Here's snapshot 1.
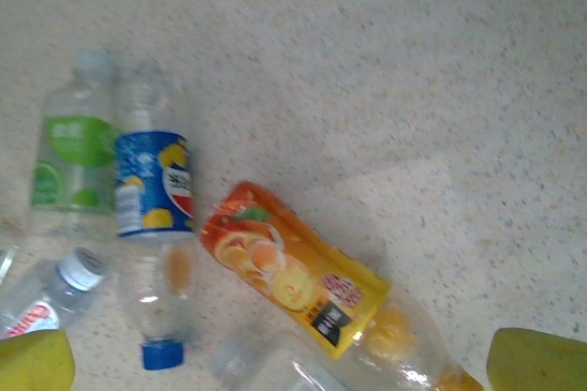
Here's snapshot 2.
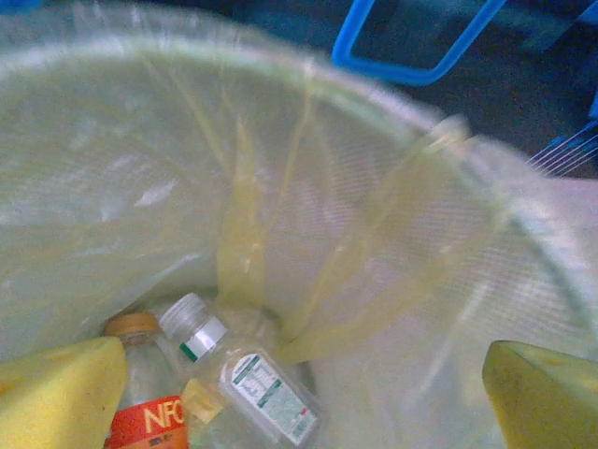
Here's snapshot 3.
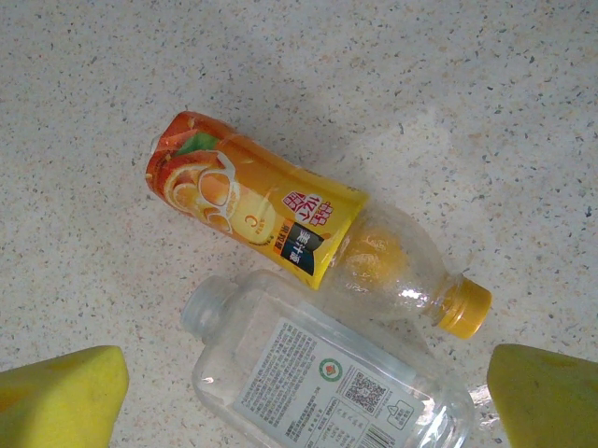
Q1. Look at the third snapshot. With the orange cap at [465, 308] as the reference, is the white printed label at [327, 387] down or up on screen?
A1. down

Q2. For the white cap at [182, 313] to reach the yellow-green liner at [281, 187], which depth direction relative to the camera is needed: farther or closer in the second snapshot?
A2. closer

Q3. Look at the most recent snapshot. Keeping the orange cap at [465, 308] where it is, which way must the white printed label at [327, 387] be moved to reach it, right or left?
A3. right

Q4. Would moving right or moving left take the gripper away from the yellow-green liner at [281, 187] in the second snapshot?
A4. right

